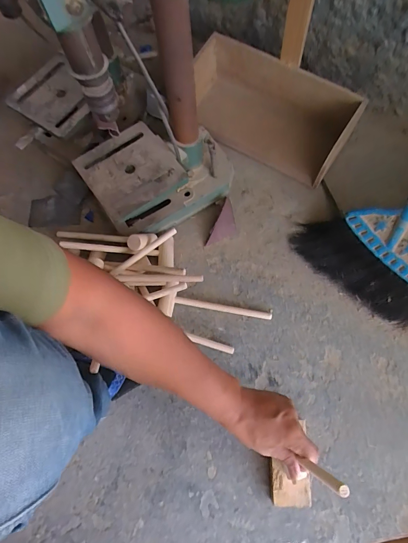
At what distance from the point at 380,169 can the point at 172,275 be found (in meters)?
0.510

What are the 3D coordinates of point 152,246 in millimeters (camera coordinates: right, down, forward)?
(-96, -46, 598)

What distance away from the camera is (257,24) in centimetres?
64.9

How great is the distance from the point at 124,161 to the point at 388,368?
1.960ft

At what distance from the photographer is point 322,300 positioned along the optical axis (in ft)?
2.006

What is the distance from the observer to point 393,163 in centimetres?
70.3

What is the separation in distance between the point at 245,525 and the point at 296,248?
0.477 meters

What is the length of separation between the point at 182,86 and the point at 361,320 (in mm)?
496

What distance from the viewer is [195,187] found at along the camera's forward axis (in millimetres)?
648

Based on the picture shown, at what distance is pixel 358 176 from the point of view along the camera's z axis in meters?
0.689

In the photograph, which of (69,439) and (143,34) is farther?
(143,34)

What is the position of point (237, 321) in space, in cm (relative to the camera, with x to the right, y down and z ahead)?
(6.3, 9.4, 60.5)

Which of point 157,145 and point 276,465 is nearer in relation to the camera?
point 276,465

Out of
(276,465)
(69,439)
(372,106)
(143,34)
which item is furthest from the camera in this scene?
(143,34)

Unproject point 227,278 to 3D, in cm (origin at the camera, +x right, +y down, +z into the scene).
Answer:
(4.7, 1.3, 63.6)

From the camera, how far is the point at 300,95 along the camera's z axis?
2.055 ft

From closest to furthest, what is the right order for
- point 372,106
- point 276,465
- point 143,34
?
1. point 276,465
2. point 372,106
3. point 143,34

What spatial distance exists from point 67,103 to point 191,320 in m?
0.489

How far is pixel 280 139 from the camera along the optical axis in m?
0.686

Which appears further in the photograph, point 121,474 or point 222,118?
point 222,118

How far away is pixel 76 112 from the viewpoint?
0.609 meters

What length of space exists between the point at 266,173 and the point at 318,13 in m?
0.289

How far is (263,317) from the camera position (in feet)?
1.980
